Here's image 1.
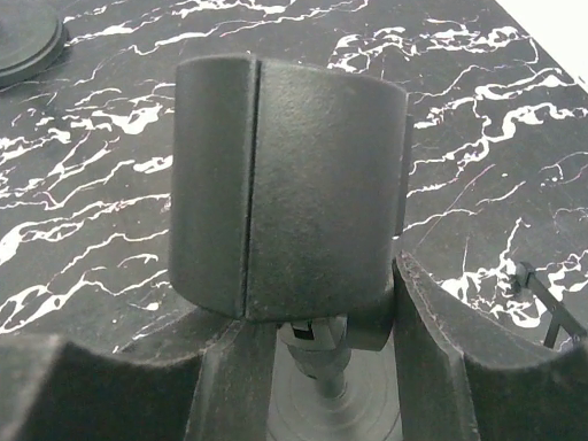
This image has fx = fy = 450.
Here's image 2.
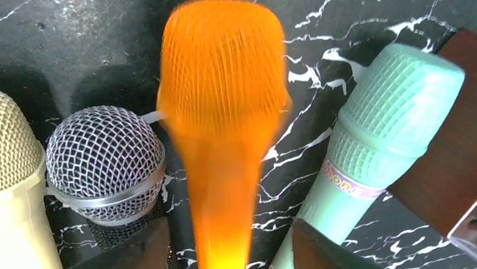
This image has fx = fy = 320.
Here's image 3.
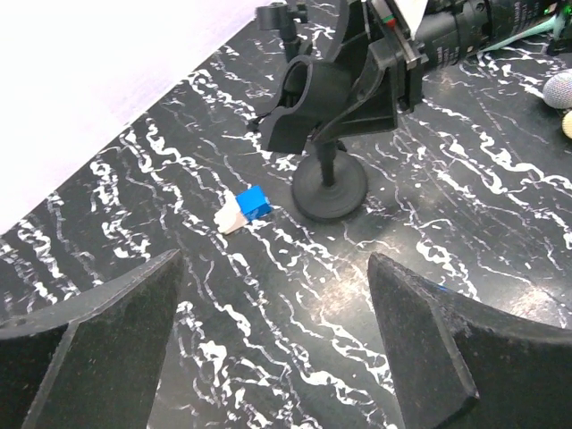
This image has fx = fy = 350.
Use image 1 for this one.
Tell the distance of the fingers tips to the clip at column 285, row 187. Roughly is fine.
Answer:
9cm
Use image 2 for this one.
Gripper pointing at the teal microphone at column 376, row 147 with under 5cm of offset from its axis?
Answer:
no
